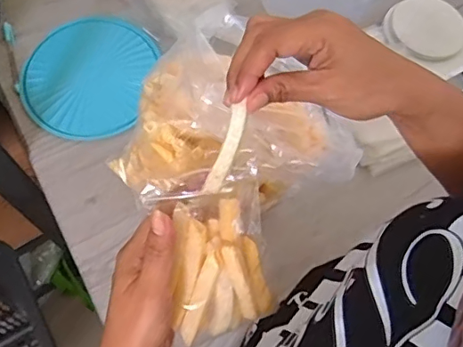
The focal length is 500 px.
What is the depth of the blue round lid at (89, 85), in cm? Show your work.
Edge pixels: (19, 73), (149, 73)
Real span ≈ 19.2 cm
Span in pixels = 149 - 19 = 130 px
Depth = focal length · real span / span in pixels = 500 · 19.2 / 130 = 73.8 cm
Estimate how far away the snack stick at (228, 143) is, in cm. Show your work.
Edge pixels: (245, 100), (211, 193)
Real span ≈ 6.8 cm
Span in pixels = √((245 - 211)² + (193 - 100)²) = 99 px
Depth = focal length · real span / span in pixels = 500 · 6.8 / 99 = 34.3 cm
